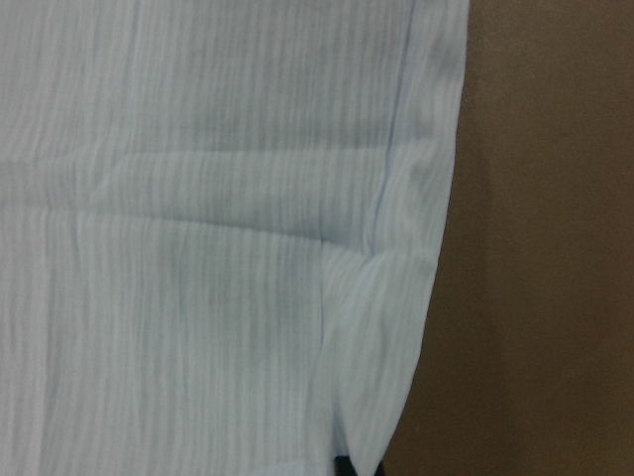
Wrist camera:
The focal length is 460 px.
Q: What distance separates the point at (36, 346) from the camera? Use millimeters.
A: 191
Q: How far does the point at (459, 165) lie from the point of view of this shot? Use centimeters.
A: 18.1
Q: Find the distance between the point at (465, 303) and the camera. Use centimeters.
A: 17.7
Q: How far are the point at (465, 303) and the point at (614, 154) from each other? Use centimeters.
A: 8.2
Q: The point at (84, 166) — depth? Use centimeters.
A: 19.4
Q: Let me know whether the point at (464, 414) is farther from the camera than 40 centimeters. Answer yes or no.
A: no
